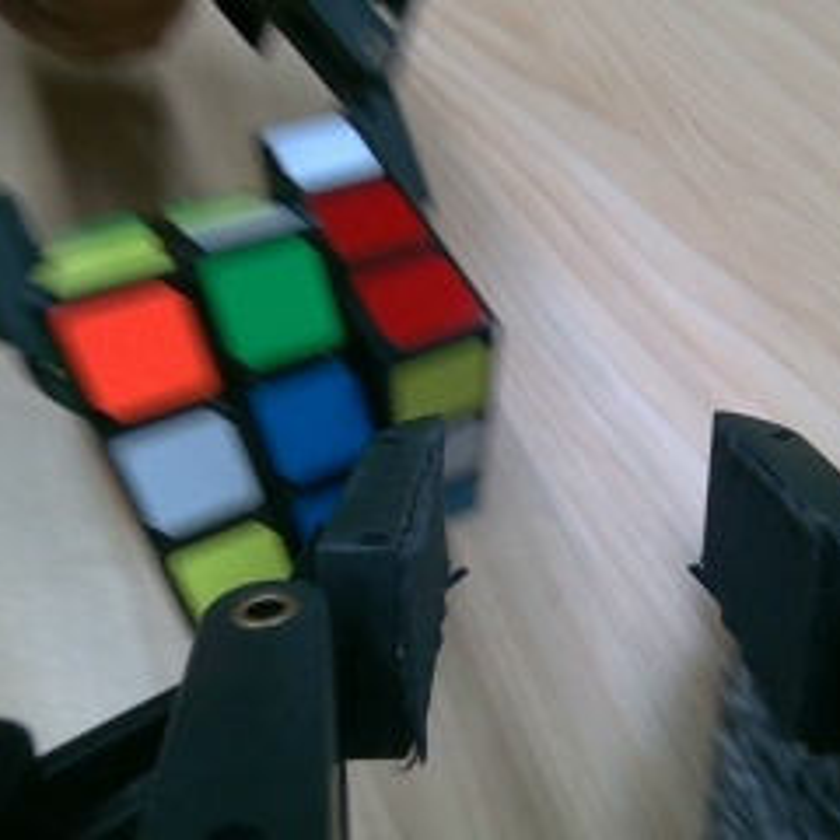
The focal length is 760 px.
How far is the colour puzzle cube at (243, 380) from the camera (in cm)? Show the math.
Physical span ≈ 6.2 cm
Edge pixels: (107, 451), (459, 270)
Span in the image = √((459 − 107)² + (451 − 270)²) = 396 px
Depth = focal length × physical span ÷ span in the image = 760 × 6.2 ÷ 396 = 11.9 cm
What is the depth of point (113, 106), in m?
0.231
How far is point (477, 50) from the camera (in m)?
0.266
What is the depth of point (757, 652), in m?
0.083
